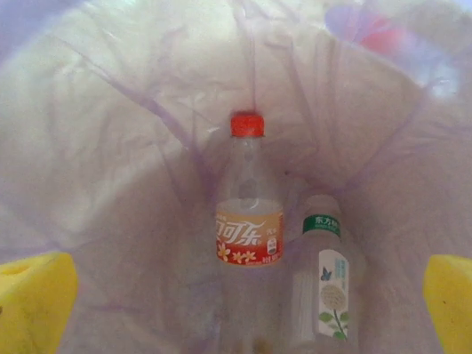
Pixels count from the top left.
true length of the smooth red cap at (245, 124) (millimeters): 27
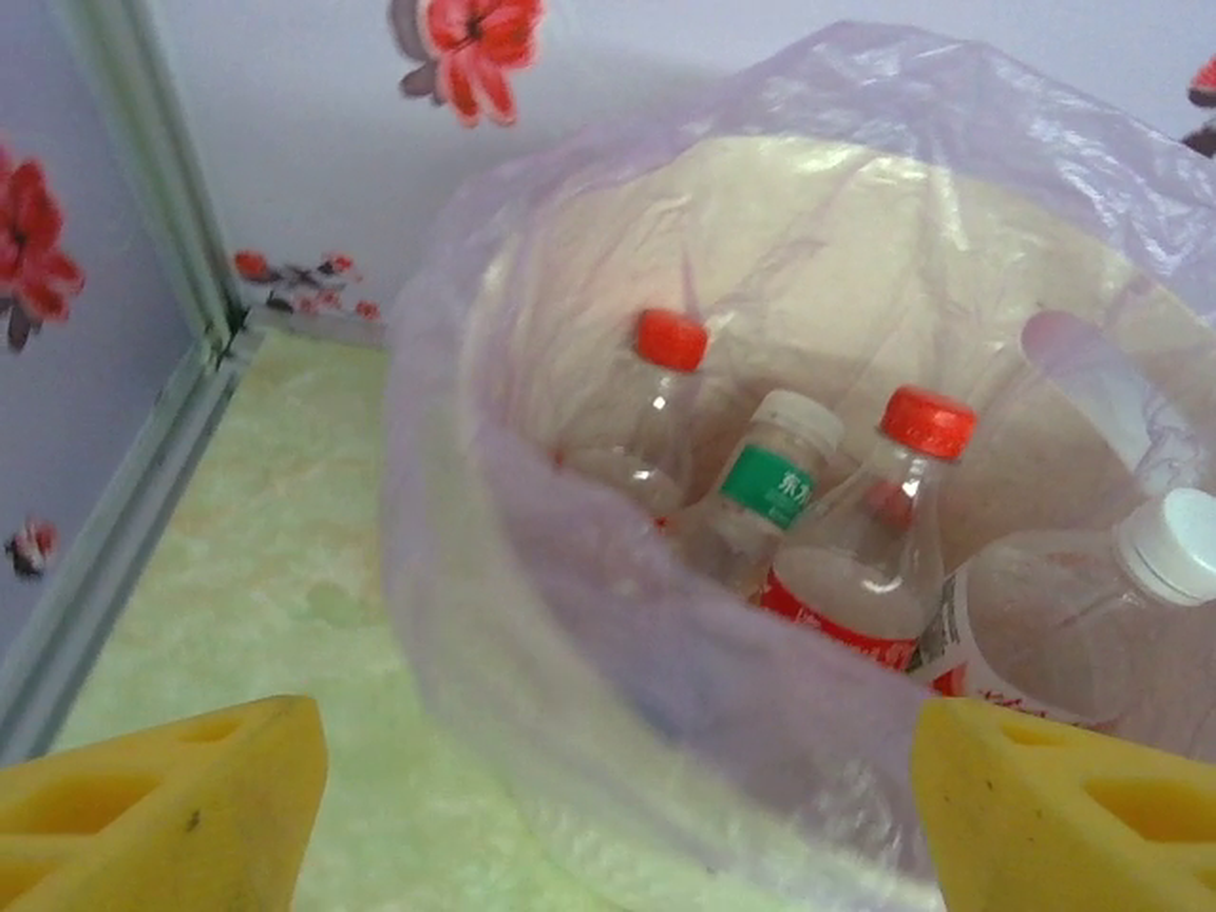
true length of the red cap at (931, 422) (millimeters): 30
